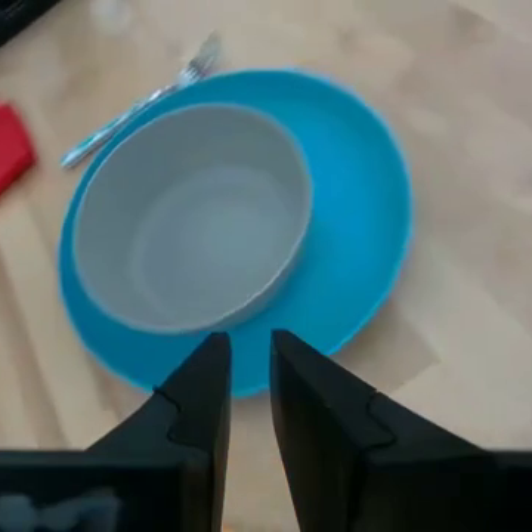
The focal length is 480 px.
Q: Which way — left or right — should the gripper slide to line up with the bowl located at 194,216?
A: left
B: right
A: A
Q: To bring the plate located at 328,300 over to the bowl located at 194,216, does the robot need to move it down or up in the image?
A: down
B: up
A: B
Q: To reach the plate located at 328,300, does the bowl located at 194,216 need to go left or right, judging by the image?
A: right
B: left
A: A
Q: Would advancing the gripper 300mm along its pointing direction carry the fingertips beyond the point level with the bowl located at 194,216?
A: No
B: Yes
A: B
